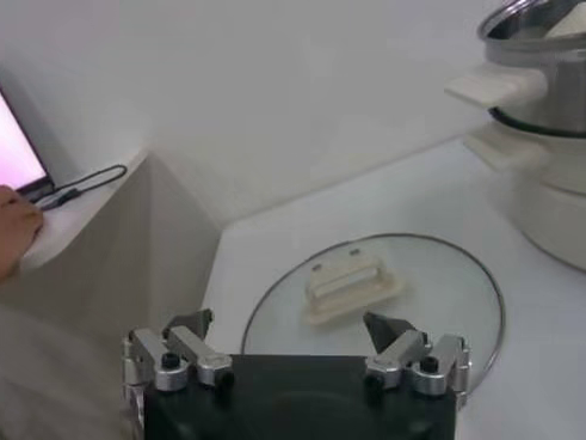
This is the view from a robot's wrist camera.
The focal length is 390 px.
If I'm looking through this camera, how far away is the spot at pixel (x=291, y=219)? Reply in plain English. Along the camera's viewing axis, the spot at pixel (x=291, y=219) is 68.0 centimeters out.
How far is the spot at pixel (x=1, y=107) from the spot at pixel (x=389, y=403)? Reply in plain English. Between the spot at pixel (x=1, y=107) and the spot at pixel (x=389, y=403), the distance is 74.5 centimeters.
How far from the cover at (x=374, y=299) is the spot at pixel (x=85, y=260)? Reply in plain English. The vector from the spot at pixel (x=85, y=260) to the cover at (x=374, y=299) has a length of 64.4 centimeters.
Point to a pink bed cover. The camera can't see the pink bed cover from here.
